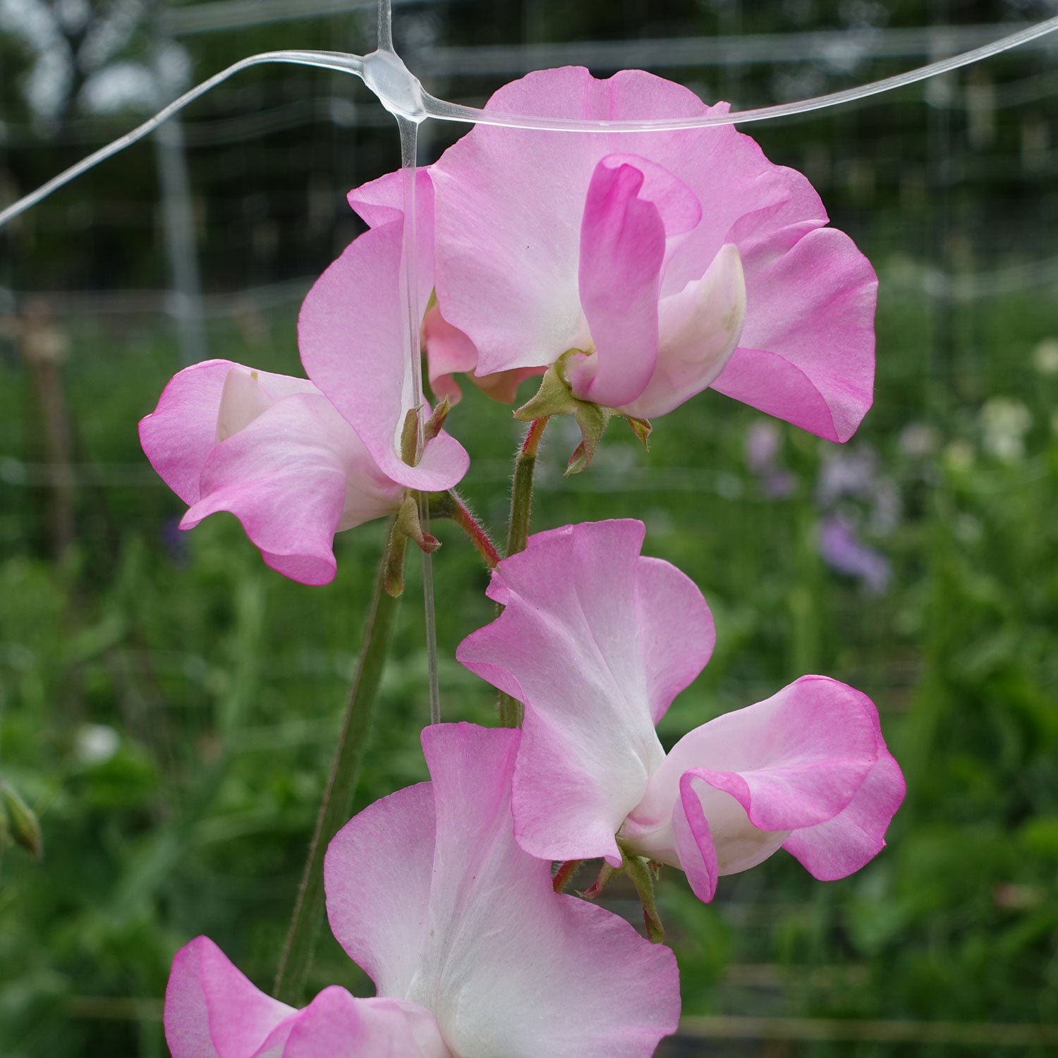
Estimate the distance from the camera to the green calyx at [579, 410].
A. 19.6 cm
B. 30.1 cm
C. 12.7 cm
A
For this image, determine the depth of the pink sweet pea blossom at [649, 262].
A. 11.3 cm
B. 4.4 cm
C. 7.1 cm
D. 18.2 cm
D
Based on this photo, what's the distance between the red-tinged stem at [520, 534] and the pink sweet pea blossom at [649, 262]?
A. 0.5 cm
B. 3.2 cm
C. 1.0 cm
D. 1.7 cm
B
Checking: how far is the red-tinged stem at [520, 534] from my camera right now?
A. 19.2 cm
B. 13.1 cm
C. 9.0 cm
A
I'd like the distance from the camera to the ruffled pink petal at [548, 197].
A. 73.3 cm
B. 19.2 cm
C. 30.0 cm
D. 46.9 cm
B
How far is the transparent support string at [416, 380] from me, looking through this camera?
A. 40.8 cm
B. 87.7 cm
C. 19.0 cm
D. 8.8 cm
C
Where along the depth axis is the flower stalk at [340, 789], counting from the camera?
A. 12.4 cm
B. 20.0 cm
B
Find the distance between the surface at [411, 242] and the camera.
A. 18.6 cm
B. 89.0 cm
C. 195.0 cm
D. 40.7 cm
A
